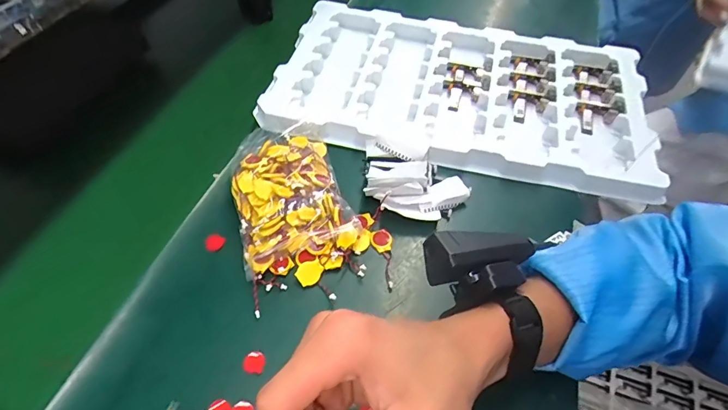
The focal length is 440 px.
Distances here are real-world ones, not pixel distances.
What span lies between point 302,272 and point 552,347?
20.4cm

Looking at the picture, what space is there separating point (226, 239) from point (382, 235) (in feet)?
0.474

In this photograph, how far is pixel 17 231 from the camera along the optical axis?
1.677 ft

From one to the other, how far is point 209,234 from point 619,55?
1.750 feet

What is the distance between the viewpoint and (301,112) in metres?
0.496

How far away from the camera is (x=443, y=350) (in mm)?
226

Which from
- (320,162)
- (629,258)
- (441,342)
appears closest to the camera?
(441,342)

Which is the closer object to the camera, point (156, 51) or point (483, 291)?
point (483, 291)

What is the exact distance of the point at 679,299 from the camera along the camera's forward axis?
31.0 centimetres

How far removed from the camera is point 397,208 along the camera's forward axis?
413 mm

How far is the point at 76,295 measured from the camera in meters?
0.416

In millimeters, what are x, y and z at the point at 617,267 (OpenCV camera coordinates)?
(173, 43, 298)

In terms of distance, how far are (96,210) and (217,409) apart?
0.253 m

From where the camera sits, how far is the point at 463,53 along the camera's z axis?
1.913 feet

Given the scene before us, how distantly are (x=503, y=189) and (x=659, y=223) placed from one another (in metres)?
0.144

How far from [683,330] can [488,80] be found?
0.335 m

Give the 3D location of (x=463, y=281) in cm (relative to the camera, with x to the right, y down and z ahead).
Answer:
(6.5, 4.9, 28.1)

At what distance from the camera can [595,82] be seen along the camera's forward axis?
561mm

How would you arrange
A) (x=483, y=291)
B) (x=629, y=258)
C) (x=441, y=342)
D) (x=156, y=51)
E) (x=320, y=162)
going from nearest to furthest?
(x=441, y=342) < (x=483, y=291) < (x=629, y=258) < (x=320, y=162) < (x=156, y=51)

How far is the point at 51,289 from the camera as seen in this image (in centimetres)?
40.7

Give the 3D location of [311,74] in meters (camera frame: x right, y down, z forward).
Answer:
(-0.063, -0.156, 0.525)

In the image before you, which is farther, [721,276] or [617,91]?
[617,91]
